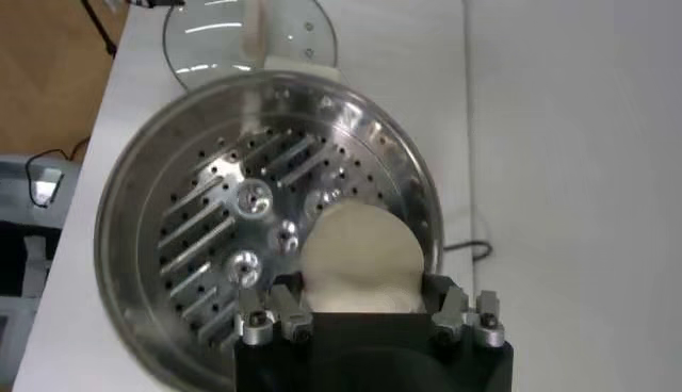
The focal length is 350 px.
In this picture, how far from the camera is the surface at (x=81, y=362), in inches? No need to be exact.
Roughly 17 inches.
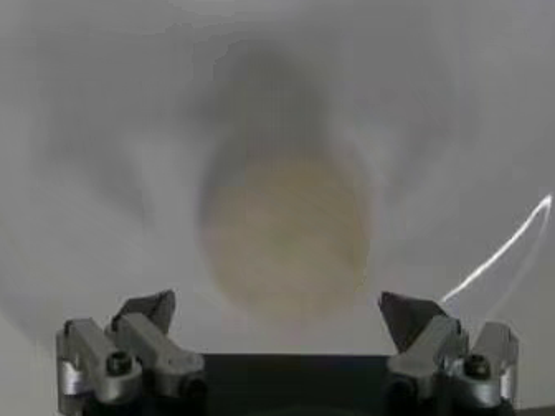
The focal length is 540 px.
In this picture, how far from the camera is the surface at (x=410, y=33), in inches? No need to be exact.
Roughly 11 inches.
